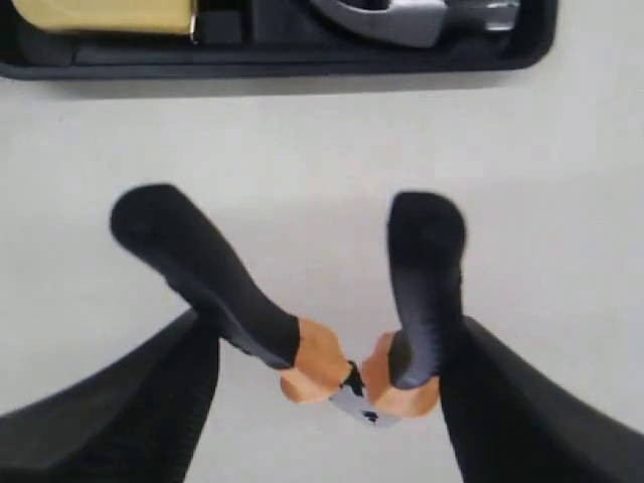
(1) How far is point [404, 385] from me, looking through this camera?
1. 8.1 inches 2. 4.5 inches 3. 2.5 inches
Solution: 2
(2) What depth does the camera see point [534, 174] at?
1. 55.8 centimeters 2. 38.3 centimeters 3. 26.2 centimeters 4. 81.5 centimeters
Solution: 3
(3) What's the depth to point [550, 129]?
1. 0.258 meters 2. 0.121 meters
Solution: 1
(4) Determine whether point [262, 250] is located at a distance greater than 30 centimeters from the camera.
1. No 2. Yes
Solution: 1
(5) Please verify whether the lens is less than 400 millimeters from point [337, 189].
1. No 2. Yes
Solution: 2
